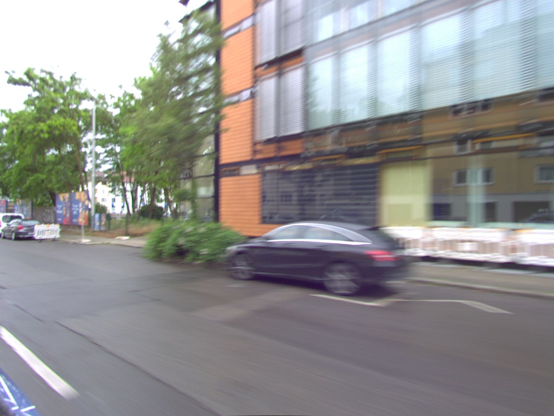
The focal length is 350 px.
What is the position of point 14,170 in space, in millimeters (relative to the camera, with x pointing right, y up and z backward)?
(-27332, 3828, -35720)

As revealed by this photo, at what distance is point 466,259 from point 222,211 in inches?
416

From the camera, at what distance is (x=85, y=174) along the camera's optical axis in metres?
30.7

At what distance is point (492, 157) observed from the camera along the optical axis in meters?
9.30

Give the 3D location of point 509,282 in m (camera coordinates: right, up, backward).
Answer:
(5.77, -1.79, -8.64)

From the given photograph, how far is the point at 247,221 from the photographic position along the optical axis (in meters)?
15.4

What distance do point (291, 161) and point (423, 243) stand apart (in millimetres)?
5886

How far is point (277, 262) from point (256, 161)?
8223 mm

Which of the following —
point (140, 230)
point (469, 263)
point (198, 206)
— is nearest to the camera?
point (469, 263)

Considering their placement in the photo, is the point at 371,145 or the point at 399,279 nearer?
the point at 399,279

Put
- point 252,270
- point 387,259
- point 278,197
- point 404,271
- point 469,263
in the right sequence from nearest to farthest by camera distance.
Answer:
point 387,259 < point 404,271 < point 252,270 < point 469,263 < point 278,197

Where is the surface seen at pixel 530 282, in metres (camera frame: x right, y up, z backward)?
(6.21, -1.76, -8.53)

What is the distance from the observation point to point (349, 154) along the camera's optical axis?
12040mm

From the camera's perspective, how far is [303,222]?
13.4 metres

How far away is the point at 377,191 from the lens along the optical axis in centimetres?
1137

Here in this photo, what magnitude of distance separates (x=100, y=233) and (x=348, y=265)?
2563cm

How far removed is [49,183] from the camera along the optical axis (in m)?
33.1

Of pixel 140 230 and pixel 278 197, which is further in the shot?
pixel 140 230

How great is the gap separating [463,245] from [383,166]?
3326mm

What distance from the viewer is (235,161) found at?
15937 millimetres

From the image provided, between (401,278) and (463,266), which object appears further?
(463,266)

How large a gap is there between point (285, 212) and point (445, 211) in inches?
228

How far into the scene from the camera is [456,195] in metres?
10.0
